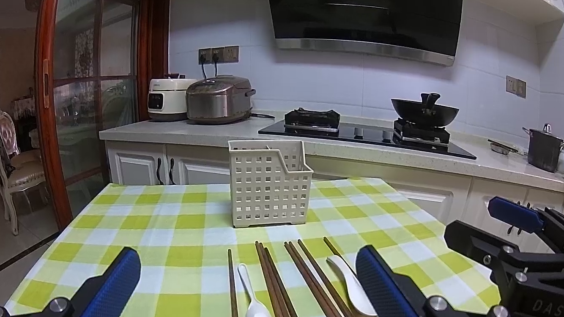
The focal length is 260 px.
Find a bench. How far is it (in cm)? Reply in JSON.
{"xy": [148, 231], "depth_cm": 45.6}
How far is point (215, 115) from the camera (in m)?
1.10
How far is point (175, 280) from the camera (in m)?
0.34
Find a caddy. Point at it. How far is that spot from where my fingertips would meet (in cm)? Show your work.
Where the fingertips would meet: at (248, 244), depth ≈ 13.1 cm
Caddy: at (269, 190), depth ≈ 46.1 cm
Forward = object depth − fingertip depth = 46.1 − 13.1 = 33.0 cm
Right of the fingertips ≈ 3.6 cm
Down from the fingertips ≈ -1.0 cm
Distance = √(forward² + right² + down²) = √(33.0² + 3.6² + (-1.0)²) = 33.2 cm
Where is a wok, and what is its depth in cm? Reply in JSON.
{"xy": [425, 109], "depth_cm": 76.3}
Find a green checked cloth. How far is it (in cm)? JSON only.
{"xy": [165, 219], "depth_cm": 50.4}
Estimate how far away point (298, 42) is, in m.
1.13
